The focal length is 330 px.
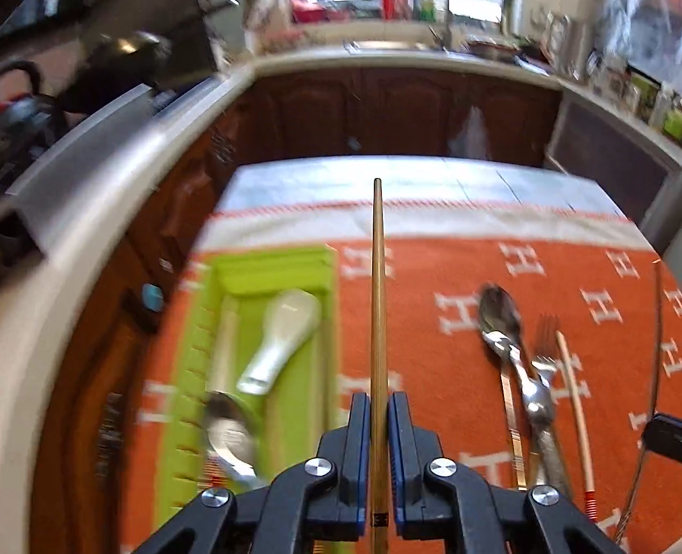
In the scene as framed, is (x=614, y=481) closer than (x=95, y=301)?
Yes

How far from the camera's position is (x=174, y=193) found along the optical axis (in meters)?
0.508

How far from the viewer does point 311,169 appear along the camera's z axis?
507 millimetres

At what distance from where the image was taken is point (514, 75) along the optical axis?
0.895 metres

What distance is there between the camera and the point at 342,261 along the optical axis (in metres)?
0.344

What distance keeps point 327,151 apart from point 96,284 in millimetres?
982

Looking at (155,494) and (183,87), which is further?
(183,87)

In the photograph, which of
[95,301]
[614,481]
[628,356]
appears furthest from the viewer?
[95,301]

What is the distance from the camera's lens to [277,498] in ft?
0.212

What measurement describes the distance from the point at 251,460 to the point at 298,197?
34.1cm

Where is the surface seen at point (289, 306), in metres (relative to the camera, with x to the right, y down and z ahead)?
(-0.046, 0.025, 0.288)

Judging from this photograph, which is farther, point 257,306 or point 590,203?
point 590,203

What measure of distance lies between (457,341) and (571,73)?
132.1 centimetres

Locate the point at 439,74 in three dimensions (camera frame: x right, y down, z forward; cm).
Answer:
(30.7, -69.5, 92.9)

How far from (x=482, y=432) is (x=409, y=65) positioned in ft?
3.558

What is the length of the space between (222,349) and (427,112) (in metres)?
1.074

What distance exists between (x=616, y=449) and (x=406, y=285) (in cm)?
25.4

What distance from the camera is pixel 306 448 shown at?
0.212m

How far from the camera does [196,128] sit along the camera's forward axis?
53.4 centimetres

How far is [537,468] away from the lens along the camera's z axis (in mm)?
178

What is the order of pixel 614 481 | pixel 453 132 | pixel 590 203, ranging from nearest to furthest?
pixel 614 481
pixel 590 203
pixel 453 132

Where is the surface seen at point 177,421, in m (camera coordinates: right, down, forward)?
(-0.115, 0.094, 0.191)

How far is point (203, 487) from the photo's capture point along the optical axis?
0.612ft
